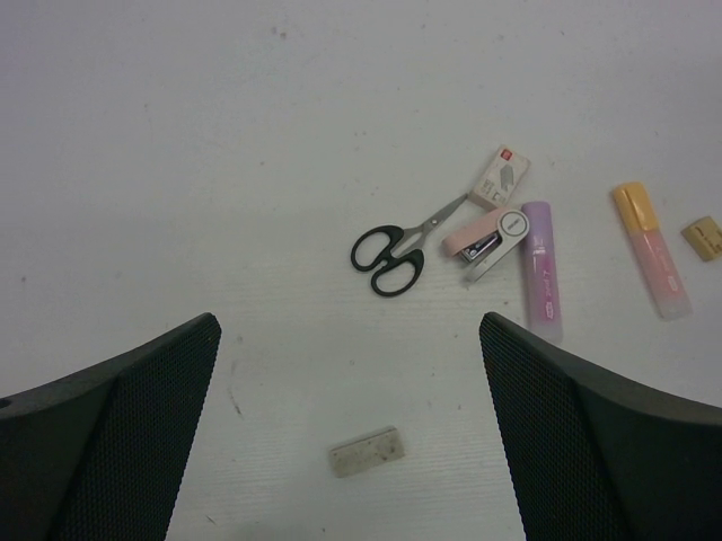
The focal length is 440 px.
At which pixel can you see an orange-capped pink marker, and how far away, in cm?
[650,248], 35.9 cm

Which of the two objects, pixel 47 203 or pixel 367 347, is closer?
pixel 367 347

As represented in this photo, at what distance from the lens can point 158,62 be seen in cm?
40.8

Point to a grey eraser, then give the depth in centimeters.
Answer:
(366, 451), 32.9 centimeters

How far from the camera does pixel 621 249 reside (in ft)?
1.218

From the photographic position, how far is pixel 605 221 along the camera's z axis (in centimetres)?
37.6

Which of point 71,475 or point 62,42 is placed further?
point 62,42

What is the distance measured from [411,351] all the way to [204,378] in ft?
0.772

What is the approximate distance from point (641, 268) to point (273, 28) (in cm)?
39.8

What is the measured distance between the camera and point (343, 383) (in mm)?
348

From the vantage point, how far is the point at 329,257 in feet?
1.212

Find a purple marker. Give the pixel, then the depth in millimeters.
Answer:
(542, 272), 351 millimeters

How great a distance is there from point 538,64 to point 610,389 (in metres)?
0.408

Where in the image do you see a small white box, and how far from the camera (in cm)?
(500, 178), 36.9 cm

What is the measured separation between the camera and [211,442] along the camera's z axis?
1.109 ft

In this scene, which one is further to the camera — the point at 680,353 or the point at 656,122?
the point at 656,122

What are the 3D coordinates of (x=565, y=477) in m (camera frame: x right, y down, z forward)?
(0.040, 0.042, 0.089)

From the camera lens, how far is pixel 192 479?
333 mm

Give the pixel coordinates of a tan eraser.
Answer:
(704, 237)

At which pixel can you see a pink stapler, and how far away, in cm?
[487, 237], 35.1 cm

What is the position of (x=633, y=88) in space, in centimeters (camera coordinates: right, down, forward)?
(24.6, -17.2, 40.3)

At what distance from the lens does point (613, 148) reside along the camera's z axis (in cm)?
39.1

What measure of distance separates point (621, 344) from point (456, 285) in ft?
0.464
